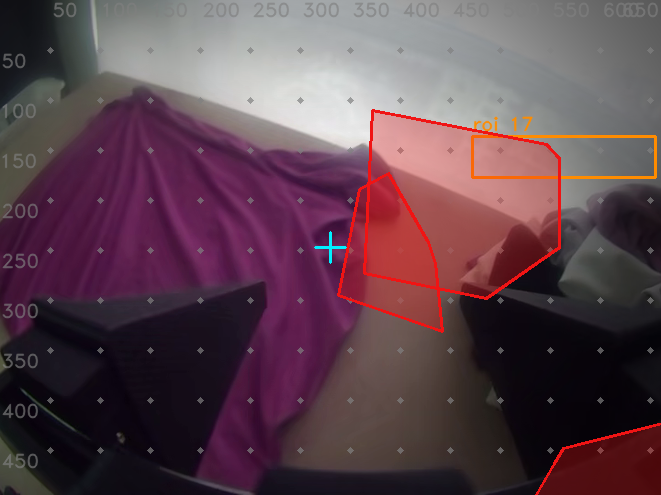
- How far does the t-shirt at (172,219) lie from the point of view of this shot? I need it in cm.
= 35.9
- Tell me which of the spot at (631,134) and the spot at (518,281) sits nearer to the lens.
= spot at (518,281)
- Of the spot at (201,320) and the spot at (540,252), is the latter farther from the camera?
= yep
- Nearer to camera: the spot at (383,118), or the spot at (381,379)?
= spot at (381,379)
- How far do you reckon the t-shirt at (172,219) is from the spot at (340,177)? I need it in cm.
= 22.7
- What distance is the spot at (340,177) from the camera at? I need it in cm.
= 40.8
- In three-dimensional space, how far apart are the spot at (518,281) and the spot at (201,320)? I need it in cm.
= 28.5
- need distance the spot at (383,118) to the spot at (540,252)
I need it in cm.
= 38.7
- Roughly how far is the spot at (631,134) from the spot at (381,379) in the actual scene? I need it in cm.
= 58.3
